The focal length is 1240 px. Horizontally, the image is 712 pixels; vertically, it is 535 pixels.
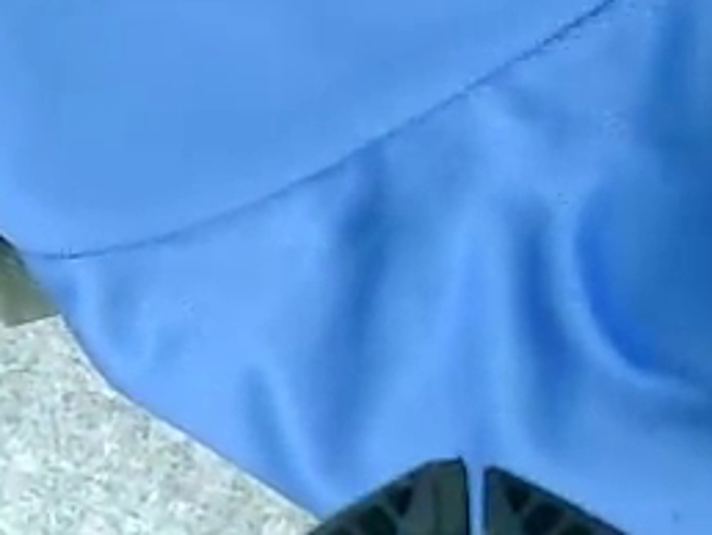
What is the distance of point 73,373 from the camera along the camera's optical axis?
24.6cm

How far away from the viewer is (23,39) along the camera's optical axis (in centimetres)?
16.8

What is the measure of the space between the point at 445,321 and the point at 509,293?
0.010 metres

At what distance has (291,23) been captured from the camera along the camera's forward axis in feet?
0.549

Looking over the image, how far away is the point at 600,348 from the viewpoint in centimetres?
16.7

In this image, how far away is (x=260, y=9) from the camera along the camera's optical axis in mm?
167

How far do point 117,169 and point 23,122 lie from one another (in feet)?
0.042

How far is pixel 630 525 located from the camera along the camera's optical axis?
161mm

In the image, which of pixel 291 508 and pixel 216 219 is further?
pixel 291 508

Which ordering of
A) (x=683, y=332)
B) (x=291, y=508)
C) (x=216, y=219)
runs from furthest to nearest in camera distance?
(x=291, y=508), (x=216, y=219), (x=683, y=332)

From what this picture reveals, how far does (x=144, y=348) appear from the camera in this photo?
0.185 m

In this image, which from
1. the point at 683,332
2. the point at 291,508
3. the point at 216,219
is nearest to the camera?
the point at 683,332

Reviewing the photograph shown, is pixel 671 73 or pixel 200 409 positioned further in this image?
pixel 200 409

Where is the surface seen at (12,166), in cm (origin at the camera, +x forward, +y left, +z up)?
(17.3, 4.4, 1.3)

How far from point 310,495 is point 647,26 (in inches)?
3.30

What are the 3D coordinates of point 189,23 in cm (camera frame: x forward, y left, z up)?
(16.8, 2.1, 3.2)

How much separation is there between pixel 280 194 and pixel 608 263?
0.046 m

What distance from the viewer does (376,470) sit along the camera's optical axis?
7.13 inches

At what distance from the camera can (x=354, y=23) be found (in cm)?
16.7

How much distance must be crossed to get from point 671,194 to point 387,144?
39 millimetres

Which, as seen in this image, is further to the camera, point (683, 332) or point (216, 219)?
point (216, 219)

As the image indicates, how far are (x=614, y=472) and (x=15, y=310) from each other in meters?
0.106

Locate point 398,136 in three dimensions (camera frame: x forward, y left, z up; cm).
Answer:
(17.1, -0.6, 1.8)
